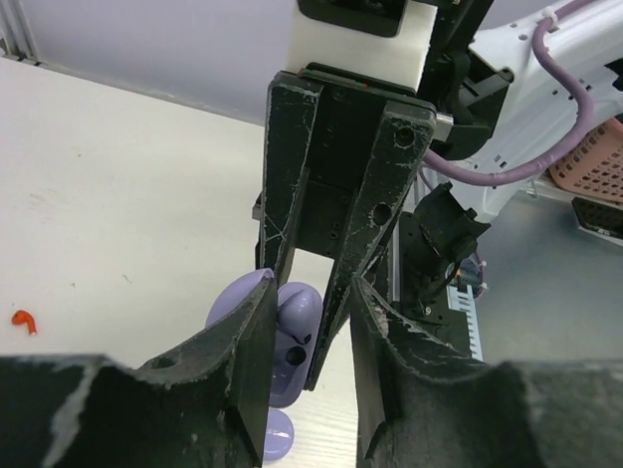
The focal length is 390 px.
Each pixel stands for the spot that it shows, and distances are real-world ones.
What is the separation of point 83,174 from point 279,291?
0.534m

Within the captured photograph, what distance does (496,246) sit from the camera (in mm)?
666

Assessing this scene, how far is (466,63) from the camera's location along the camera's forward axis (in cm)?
23.7

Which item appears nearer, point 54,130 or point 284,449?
point 284,449

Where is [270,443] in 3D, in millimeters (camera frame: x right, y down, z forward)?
(-42, 211, 390)

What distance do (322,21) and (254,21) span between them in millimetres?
573

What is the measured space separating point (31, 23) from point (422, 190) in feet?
2.530

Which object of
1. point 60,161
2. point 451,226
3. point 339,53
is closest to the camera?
point 339,53

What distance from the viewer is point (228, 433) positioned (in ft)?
0.232

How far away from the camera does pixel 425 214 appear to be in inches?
19.75

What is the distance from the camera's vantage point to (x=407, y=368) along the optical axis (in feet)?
0.208

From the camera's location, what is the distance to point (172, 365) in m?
0.070

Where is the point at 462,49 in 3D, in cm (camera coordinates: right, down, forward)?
(9.3, -11.4, 23.7)

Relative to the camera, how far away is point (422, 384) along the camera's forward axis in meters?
0.049

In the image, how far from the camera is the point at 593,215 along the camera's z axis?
749 mm

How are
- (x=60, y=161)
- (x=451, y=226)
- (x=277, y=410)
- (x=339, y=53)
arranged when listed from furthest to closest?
(x=60, y=161) → (x=451, y=226) → (x=277, y=410) → (x=339, y=53)

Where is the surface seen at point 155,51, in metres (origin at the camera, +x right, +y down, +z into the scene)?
(-0.288, -0.338, 0.715)

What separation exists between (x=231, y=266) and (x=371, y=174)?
1.307 ft

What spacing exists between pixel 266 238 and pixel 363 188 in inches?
1.84

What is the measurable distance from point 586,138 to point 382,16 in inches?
30.80

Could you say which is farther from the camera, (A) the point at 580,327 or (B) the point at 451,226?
(A) the point at 580,327

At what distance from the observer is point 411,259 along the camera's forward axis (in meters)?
0.569

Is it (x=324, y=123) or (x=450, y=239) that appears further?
(x=450, y=239)
